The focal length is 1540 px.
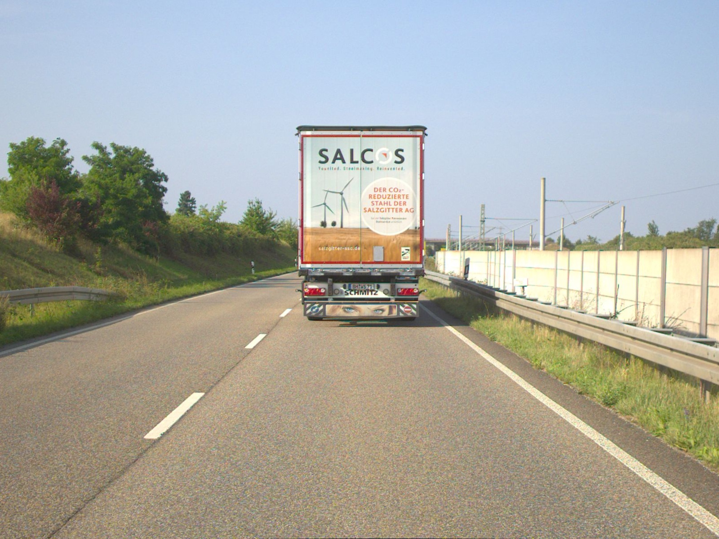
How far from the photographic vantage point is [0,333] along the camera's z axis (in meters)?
25.2

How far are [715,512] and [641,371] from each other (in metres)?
8.97

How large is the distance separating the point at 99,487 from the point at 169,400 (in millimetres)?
6026

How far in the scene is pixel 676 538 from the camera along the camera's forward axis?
8.34m

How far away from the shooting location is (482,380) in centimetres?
1851

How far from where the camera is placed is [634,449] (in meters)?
11.9

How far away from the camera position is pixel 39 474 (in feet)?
35.1

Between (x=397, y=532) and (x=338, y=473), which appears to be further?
(x=338, y=473)

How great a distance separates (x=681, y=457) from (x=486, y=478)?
6.03 feet

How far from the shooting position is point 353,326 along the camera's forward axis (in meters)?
31.6

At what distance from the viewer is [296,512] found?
9.13 m

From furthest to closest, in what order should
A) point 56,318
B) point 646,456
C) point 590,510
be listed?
point 56,318 > point 646,456 > point 590,510

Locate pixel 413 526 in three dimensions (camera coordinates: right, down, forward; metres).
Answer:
(0.30, 1.43, 8.60)

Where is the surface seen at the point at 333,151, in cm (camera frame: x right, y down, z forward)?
(-51, -230, 3019)

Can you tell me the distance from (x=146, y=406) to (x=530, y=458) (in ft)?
17.1

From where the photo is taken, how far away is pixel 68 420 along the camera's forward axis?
14.2 meters

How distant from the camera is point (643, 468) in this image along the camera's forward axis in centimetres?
1087

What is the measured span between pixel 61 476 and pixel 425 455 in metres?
2.78

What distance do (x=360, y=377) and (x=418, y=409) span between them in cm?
401

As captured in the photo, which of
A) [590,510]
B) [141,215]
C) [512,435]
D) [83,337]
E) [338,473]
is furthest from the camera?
[141,215]

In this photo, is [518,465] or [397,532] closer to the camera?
[397,532]

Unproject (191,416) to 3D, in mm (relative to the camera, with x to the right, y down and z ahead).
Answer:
(-1569, 1364, 14395)
